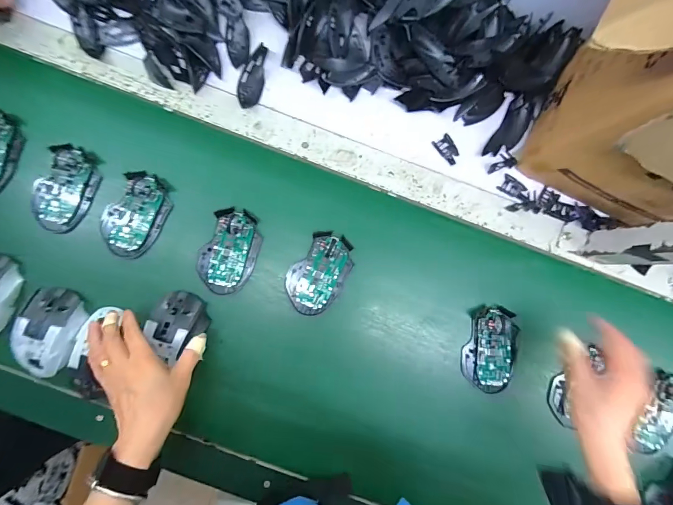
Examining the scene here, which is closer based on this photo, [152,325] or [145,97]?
[152,325]

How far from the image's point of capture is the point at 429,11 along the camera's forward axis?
445 millimetres

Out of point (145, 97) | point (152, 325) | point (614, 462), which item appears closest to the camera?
point (614, 462)

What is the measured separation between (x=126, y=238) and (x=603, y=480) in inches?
23.62

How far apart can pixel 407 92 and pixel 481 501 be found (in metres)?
0.588

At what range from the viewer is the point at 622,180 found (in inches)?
15.60

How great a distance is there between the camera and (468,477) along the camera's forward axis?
49.9 centimetres

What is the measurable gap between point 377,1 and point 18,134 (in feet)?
1.687

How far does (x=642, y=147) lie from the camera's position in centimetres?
30.4

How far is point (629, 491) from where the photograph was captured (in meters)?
0.323

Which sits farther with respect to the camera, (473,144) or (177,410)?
(473,144)

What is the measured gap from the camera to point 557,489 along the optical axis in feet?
1.239

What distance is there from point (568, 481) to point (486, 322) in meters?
0.186

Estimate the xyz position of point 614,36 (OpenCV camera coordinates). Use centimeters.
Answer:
(21.9, -17.0, 27.2)

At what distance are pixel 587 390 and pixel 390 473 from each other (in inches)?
11.60

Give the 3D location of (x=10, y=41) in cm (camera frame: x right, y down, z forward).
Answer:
(-44.6, -28.9, 47.2)

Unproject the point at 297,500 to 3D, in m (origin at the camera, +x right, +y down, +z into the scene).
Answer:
(-0.049, 0.310, 0.432)

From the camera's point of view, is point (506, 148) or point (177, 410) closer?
point (177, 410)

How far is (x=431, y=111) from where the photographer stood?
486mm

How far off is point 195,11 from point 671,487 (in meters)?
0.907

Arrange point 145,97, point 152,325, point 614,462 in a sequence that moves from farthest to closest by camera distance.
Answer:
point 145,97 → point 152,325 → point 614,462

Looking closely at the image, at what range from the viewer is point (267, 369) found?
1.579 feet

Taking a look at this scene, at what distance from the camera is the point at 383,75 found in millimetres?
476
